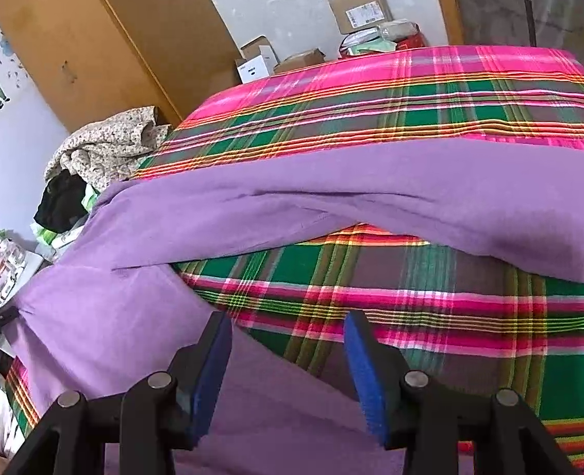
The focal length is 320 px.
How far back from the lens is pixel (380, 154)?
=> 25.1 centimetres
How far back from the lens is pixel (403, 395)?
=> 7.1 centimetres
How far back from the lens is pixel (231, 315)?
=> 23.7 centimetres
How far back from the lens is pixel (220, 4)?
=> 115.8 centimetres
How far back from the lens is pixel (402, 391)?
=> 7.2 centimetres
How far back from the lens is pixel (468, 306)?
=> 16.7 centimetres
